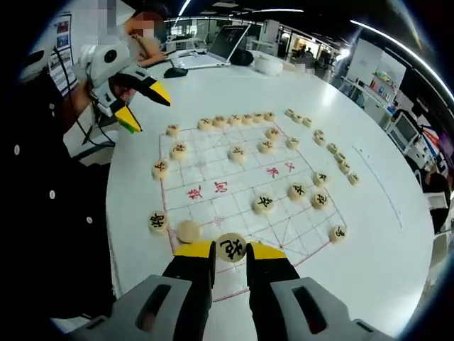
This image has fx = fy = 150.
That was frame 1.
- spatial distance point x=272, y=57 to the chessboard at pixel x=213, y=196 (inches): 27.9
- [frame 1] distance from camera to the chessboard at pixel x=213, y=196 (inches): 7.7
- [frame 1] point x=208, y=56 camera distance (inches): 28.1
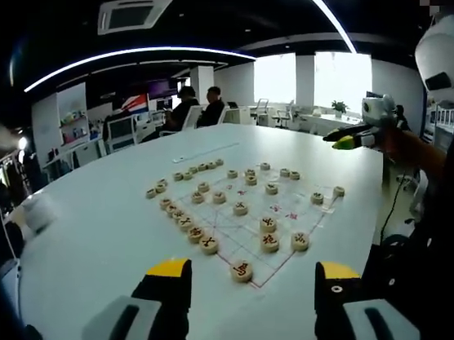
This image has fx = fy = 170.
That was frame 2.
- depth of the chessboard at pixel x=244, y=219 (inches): 10.9
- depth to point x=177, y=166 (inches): 21.2
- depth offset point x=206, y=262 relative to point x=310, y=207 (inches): -3.3
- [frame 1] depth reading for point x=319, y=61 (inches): 129.7
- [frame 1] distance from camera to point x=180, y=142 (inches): 10.0
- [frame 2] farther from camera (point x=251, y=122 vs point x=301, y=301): point x=251, y=122
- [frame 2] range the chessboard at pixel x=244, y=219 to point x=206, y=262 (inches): 4.1
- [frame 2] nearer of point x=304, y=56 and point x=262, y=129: point x=262, y=129
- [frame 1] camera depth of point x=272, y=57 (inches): 21.5
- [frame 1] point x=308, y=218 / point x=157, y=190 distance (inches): 8.6
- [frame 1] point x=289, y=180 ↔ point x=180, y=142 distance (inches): 7.7
